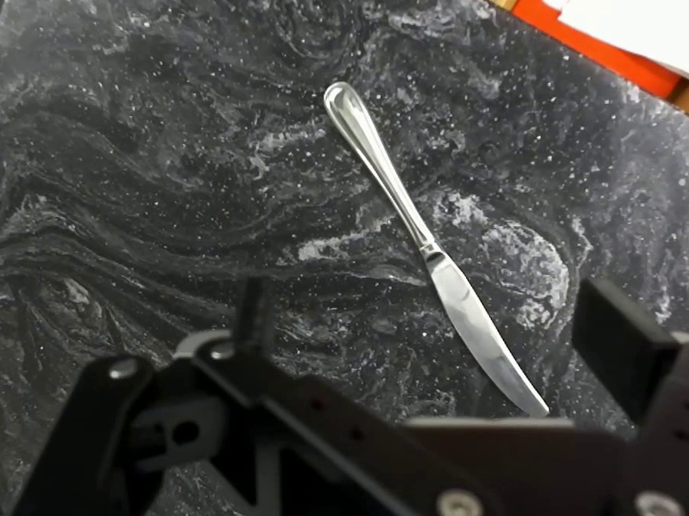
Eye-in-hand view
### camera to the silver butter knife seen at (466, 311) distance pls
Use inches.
13.1 in

